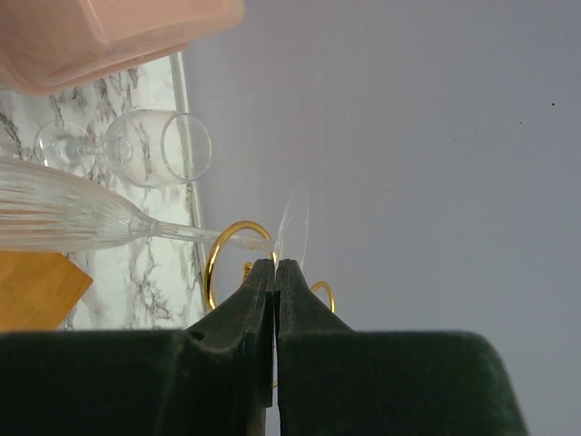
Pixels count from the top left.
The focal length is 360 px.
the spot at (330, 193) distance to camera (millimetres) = 497
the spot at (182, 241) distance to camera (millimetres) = 593
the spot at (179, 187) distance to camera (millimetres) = 577
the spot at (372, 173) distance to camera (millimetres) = 460
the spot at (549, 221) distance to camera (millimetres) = 379
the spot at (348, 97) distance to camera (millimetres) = 449
